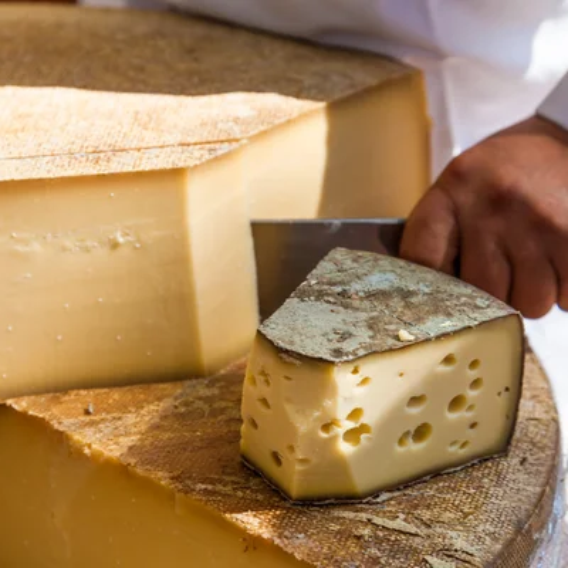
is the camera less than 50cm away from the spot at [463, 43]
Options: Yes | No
No
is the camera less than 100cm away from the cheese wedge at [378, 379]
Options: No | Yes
Yes
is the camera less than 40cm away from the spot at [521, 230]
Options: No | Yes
No
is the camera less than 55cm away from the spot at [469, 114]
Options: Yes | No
No
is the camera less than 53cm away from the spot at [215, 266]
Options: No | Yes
No
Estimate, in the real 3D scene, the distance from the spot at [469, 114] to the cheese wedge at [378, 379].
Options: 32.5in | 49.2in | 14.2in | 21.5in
14.2in
